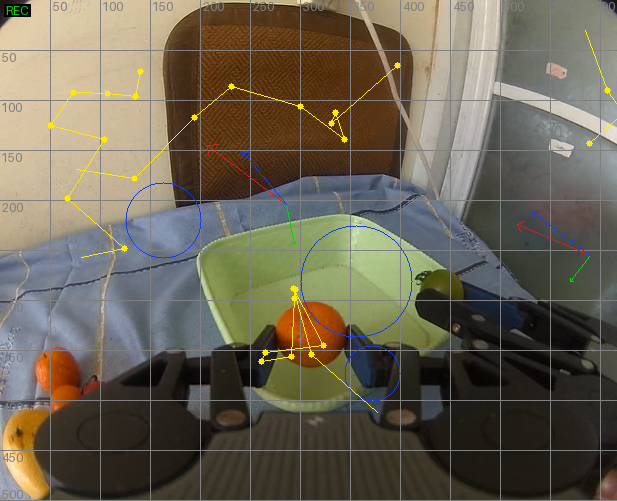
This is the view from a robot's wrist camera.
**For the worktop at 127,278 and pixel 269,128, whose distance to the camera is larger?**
pixel 269,128

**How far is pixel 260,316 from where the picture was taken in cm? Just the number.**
24

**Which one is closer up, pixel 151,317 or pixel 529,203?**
pixel 151,317

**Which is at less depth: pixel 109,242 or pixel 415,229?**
pixel 109,242

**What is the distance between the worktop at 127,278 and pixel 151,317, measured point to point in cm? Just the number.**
8

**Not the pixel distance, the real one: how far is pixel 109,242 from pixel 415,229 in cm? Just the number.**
42

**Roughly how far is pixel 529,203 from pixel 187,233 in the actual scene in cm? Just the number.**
50

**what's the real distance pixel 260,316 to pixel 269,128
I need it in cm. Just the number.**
25

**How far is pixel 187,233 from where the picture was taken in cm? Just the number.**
33

